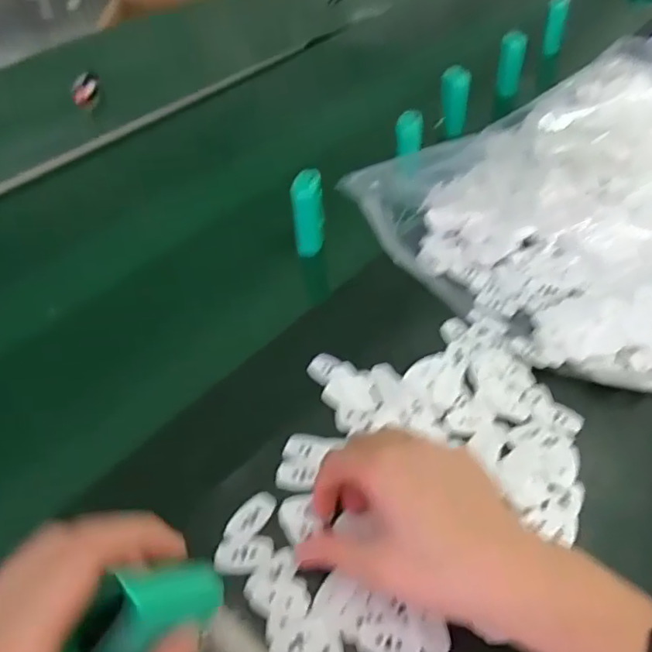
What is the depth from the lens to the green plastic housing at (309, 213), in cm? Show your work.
Opposite edges: (304, 169), (312, 257)
Actual size across the line of sight ~ 7.8 cm
Size in the image = sqrt((312 - 304)**2 + (257 - 169)**2) = 88 px
Focal length ~ 580 px
Distance from the camera = focal length * actual size / size in the image = 580 * 7.8 / 88 = 51.4 cm
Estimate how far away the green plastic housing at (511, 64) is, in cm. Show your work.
Opposite edges: (516, 29), (504, 98)
Actual size across the line of sight ~ 8.5 cm
Size in the image = sqrt((516 - 504)**2 + (98 - 29)**2) = 70 px
Distance from the camera = focal length * actual size / size in the image = 580 * 8.5 / 70 = 70.4 cm
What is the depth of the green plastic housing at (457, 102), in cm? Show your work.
Opposite edges: (456, 65), (456, 137)
Actual size across the line of sight ~ 8.0 cm
Size in the image = 137 - 65 = 72 px
Distance from the camera = focal length * actual size / size in the image = 580 * 8.0 / 72 = 64.4 cm
